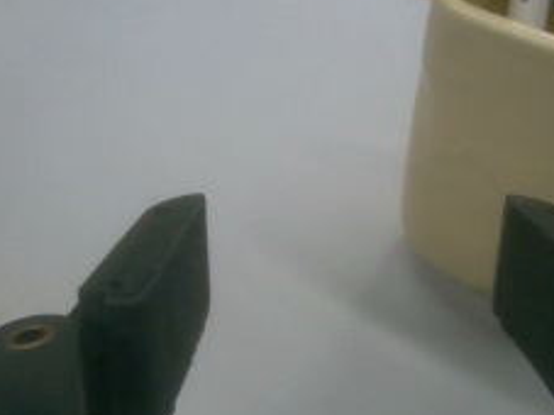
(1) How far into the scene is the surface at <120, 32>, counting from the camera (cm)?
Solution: 35.5 centimetres
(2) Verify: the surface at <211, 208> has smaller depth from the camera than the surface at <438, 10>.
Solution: No
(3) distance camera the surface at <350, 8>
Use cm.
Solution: 35.8 centimetres
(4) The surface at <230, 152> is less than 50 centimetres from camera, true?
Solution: Yes
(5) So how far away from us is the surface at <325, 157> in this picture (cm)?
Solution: 26.3 centimetres
